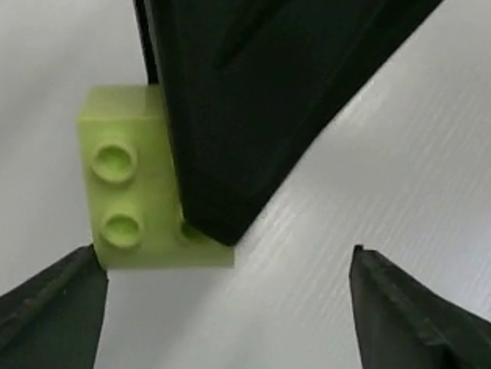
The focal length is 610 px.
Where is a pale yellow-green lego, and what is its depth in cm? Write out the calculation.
Position in the image: (135, 214)
Endpoints: (140, 87), (165, 267)
Apparent span = sqrt((165 - 140)^2 + (267 - 87)^2) = 182 px
Actual span ≈ 3.9 cm
Depth = focal length * actual span / apparent span = 610 * 3.9 / 182 = 13.1 cm
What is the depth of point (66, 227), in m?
0.338
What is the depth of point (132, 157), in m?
0.122
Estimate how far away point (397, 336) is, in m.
0.109
